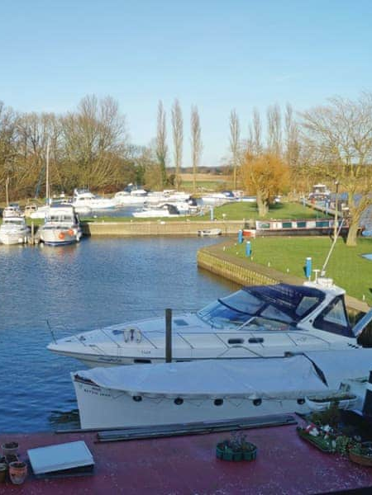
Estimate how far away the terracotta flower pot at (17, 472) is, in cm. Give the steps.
Endpoints: (18, 460), (18, 485)
Physical span ≈ 36.5 cm
Span in the image = 485 - 460 = 25 px
Focal length ≈ 670 px
Depth = focal length · physical span / span in the image = 670 · 36.5 / 25 = 978.2 cm
